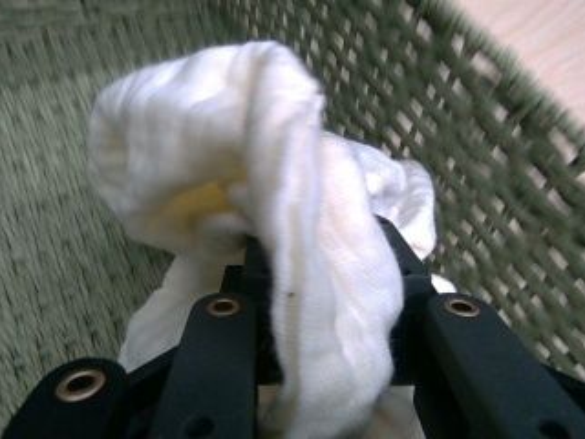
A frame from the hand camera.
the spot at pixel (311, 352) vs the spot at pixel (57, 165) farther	the spot at pixel (57, 165)
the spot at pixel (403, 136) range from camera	17.8 cm
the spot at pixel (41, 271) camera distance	18.4 cm
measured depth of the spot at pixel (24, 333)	17.1 cm
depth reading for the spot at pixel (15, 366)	16.5 cm
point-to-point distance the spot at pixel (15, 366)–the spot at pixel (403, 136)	19.5 cm
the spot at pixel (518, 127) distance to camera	13.3 cm
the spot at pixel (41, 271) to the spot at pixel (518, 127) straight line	20.9 cm
